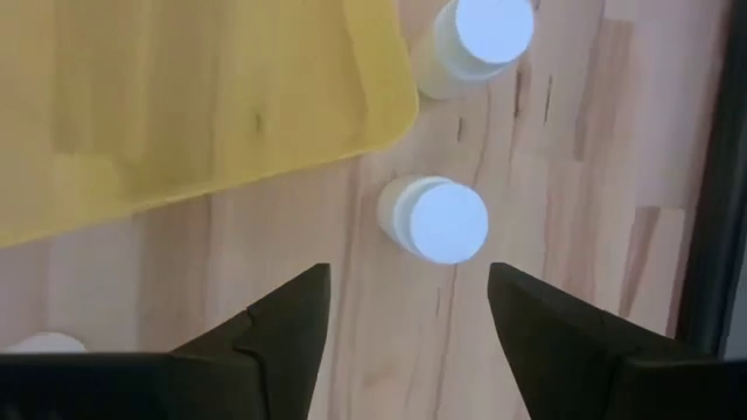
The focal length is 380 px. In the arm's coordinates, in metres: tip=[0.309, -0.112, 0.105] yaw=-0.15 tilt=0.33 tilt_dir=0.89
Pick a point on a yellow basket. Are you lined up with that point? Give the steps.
Yellow basket: at (177, 98)
Going straight down, the gripper lands at: (360, 227)
Offset right in the image ≈ -0.099 m
Offset up in the image ≈ 0.071 m
Image right, in the arm's axes = (cos(yaw), sin(yaw)) = (cos(-0.15), sin(-0.15)) = (0.989, -0.149)
Image up, in the arm's axes = (-sin(yaw), cos(yaw)) = (0.149, 0.989)
Move = offset right × image right + offset up × image up = -0.099 × (0.989, -0.149) + 0.071 × (0.149, 0.989) = (-0.087, 0.085) m
New position = tip + move = (0.309, -0.112) + (-0.087, 0.085) = (0.222, -0.027) m
Distance to move = √((-0.087)² + 0.085²) = 0.122 m
Lined up (within 0.02 m)? 0.122 ≥ 0.02, so no
